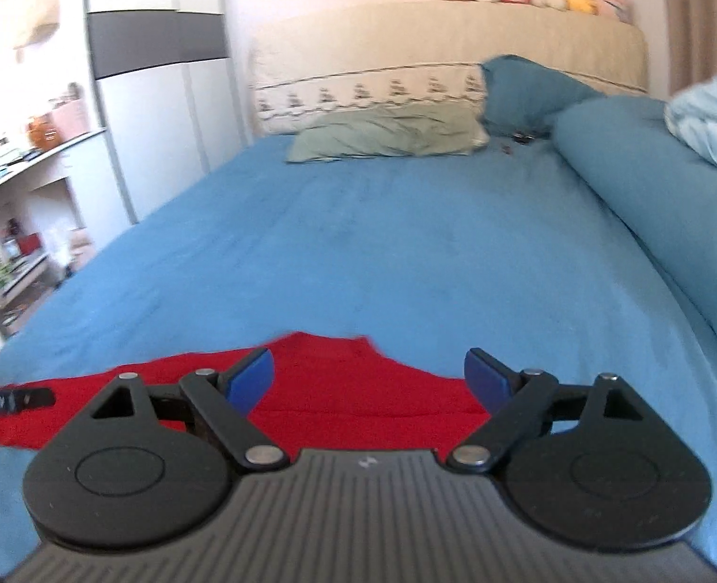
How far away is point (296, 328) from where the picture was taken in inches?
17.17

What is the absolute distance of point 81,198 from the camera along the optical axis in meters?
0.700

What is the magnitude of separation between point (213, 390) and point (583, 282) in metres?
0.503

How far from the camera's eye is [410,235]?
1.980 ft

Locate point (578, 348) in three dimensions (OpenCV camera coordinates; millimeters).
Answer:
(251, 69, 342)

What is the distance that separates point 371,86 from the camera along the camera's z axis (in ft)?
4.015

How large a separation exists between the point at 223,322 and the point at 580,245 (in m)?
0.576

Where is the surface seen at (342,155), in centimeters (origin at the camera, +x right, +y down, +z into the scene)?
(-5.1, -40.8, 99.9)

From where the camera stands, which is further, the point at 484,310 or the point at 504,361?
the point at 484,310

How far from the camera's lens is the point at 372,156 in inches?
39.12

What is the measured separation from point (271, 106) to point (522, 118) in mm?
1057

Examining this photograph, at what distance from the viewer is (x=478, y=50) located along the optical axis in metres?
1.058

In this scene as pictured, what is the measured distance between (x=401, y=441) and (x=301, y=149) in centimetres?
96.1

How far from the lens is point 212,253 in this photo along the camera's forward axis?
2.044 feet

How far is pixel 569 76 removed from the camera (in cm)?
97.0

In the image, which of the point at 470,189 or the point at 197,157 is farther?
the point at 197,157

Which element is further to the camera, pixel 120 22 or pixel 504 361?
pixel 120 22
